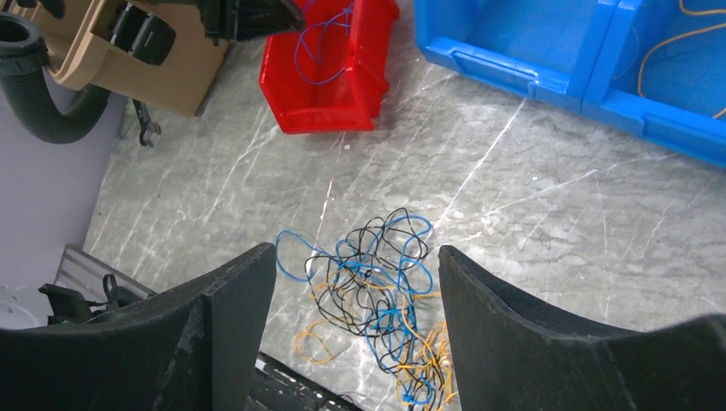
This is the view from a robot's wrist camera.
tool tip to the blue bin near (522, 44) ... 29.9 cm.
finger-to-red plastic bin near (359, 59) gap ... 25.2 cm.
